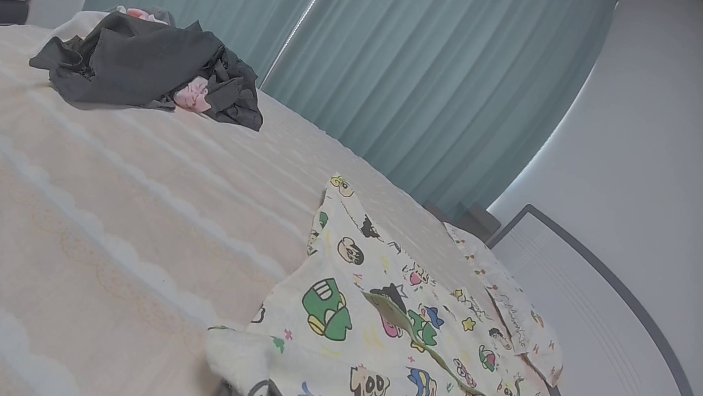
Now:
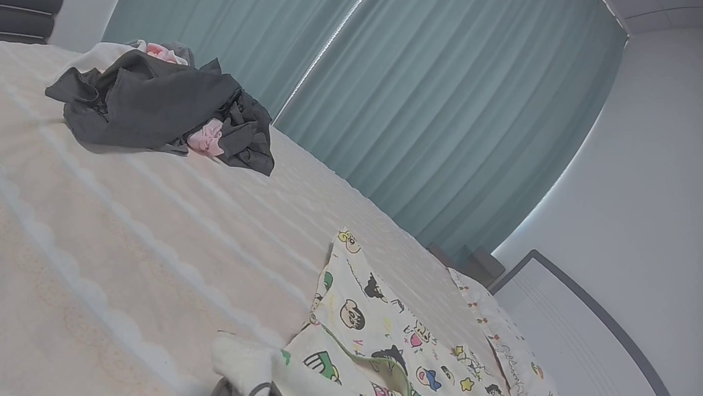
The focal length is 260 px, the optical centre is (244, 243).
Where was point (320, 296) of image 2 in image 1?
[316, 233]
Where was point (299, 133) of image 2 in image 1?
[287, 95]
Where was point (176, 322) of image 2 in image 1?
[173, 246]
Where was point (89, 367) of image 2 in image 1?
[87, 284]
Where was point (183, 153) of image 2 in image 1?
[170, 109]
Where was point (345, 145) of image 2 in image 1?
[334, 105]
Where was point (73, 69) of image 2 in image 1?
[55, 38]
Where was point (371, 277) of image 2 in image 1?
[366, 218]
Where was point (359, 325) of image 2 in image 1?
[358, 260]
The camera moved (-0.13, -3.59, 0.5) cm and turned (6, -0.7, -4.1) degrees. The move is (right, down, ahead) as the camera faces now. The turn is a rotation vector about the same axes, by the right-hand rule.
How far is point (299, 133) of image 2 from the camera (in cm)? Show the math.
In image 1: (287, 95)
Lens distortion: too large to triangulate
Depth ≈ 149.3 cm
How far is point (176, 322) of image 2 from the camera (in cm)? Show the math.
In image 1: (173, 246)
Lens distortion: small
With the camera's turn undone = (173, 246) rotated by (-6, 0.7, 4.1) degrees = (175, 268)
Parallax in y = 268 − 322 = -54 px
Pixels from centre = 268 − 243 = 25 px
Depth = (focal length × move down − pixels from centre × move ahead) / parallax = (260 × (-3.59) − 25 × 0.5) / (-54) = (-933.4 − 12.5) / (-54) = -945.9 / (-54) = 17.5 cm
